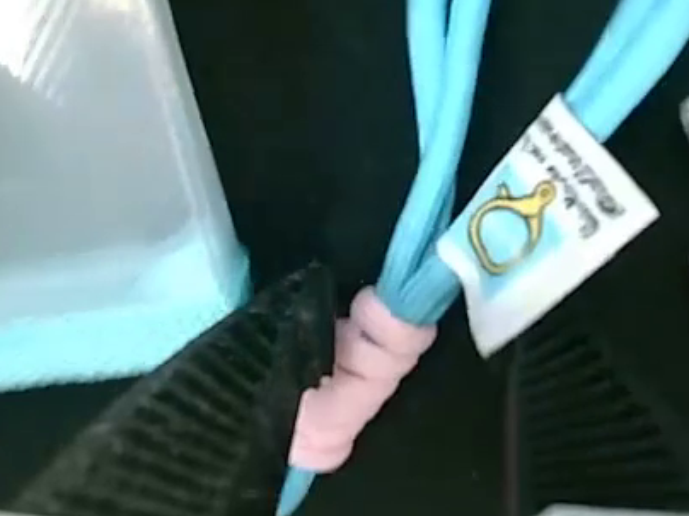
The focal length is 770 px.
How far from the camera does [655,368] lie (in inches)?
5.46

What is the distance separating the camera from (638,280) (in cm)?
13.2

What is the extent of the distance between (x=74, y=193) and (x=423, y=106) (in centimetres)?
6.2

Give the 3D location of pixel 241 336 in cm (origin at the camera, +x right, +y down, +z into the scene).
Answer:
(-1.5, 1.1, 11.3)

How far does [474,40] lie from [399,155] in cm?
2.3

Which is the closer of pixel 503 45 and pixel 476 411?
pixel 503 45

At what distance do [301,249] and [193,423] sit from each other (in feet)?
0.143

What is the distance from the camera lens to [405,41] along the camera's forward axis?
0.121 meters

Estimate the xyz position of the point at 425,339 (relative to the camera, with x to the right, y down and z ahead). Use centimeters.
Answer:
(1.4, 1.4, 13.1)

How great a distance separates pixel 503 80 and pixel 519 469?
6.2cm

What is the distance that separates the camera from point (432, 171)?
0.121 meters

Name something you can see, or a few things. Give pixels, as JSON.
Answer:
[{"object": "blue looped cord", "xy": [423, 242]}, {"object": "pink band", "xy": [358, 363]}]

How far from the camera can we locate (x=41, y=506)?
87 mm

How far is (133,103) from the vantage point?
0.129 m

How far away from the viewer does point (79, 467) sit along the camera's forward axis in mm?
92

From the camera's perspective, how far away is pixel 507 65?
0.395ft
